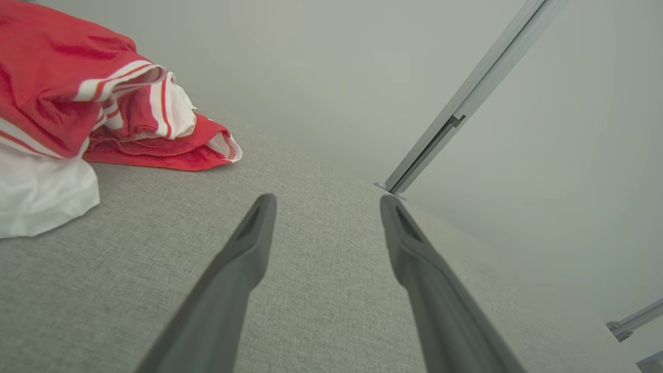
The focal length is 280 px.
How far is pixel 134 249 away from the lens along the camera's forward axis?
191 mm

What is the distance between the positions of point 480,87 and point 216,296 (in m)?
0.721

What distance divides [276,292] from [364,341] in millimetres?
81

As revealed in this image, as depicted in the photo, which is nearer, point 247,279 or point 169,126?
point 247,279

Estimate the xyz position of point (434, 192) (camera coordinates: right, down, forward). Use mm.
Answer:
(296, 19, 785)

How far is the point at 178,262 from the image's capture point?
198 mm

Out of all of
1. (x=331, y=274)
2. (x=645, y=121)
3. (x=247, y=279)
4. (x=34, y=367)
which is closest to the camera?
(x=247, y=279)

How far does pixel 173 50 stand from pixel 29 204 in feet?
2.067

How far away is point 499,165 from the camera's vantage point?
0.719 meters

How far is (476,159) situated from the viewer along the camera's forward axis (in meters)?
0.717

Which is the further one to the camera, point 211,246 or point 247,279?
point 211,246

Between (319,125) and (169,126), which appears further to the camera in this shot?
(319,125)

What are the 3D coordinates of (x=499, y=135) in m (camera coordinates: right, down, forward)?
(0.421, -0.128, 0.678)

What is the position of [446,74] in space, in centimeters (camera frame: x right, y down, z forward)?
(26.2, -25.5, 62.1)

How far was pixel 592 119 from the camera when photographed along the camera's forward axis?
2.060 feet

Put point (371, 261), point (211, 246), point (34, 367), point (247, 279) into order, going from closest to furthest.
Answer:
point (247, 279) < point (34, 367) < point (211, 246) < point (371, 261)

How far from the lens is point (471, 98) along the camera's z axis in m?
0.643

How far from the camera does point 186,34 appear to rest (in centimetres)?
63.3

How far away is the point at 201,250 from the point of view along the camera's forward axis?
213mm

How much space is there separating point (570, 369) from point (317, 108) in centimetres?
65.3

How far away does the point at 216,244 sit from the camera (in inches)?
8.76

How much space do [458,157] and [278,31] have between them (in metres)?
0.538

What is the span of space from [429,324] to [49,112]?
0.750ft
